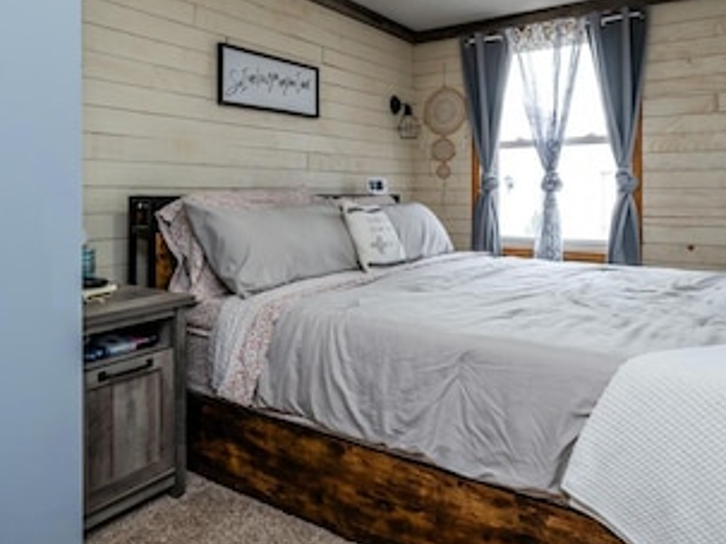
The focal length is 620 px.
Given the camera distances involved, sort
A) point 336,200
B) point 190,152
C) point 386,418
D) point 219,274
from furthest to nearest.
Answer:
point 336,200 > point 190,152 > point 219,274 > point 386,418

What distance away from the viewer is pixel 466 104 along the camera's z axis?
16.1ft

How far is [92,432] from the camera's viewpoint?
79.1 inches

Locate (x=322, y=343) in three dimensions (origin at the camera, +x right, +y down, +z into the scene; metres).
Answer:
(-0.16, 0.23, 2.20)

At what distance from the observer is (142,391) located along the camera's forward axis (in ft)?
7.14

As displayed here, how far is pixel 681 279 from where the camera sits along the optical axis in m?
3.08

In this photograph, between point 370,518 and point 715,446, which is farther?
point 370,518

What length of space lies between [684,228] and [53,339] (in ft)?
13.0

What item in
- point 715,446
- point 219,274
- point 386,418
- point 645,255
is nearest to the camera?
point 715,446

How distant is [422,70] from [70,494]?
13.9 ft

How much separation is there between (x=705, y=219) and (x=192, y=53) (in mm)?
3328

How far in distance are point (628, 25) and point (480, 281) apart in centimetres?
241

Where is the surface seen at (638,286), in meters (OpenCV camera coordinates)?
(1.18, 0.04, 2.93)

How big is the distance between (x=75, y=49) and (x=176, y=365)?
1.21 metres

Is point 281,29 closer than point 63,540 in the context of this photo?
No

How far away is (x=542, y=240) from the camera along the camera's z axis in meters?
4.68

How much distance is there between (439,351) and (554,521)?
515 mm

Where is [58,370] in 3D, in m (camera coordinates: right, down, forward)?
(-0.81, 0.25, 1.60)

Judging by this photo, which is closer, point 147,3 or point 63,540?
point 63,540

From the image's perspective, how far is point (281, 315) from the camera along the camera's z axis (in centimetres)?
233

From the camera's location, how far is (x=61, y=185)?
1.54m

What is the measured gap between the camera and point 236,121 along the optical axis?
3342 millimetres

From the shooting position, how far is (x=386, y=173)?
4854 millimetres
